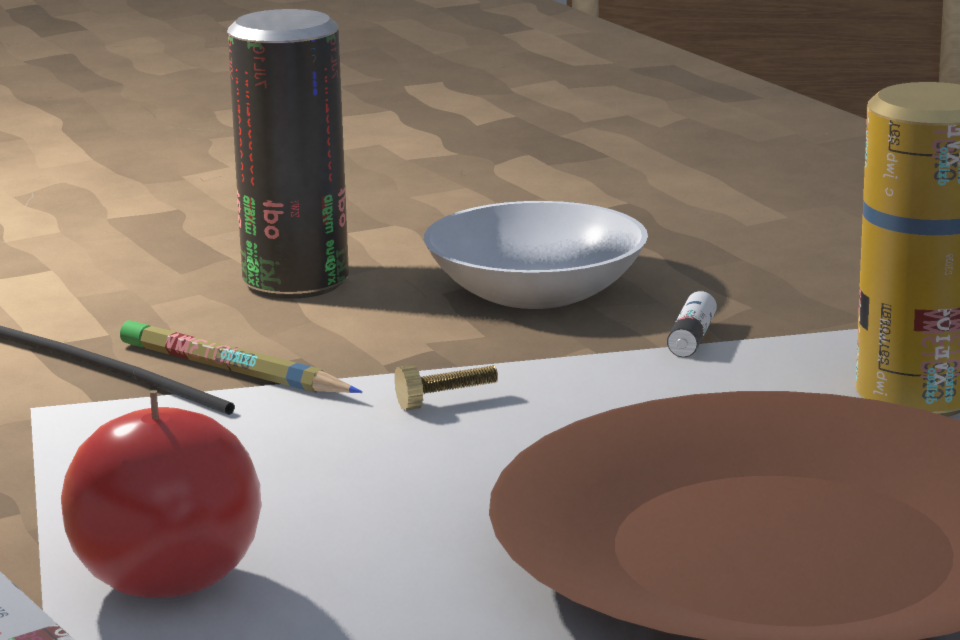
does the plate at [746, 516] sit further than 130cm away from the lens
No

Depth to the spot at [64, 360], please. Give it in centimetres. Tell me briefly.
Maybe 103.5cm.

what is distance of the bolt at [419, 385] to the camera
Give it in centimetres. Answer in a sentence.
The depth is 96.0cm.

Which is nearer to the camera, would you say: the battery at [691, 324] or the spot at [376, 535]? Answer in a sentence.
It's the spot at [376, 535].

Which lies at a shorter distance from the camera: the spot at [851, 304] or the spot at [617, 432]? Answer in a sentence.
The closer one is the spot at [617, 432].

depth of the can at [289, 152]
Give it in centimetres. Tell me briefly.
About 107.6cm from the camera.

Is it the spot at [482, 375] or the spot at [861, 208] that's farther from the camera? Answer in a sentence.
I think the spot at [861, 208].

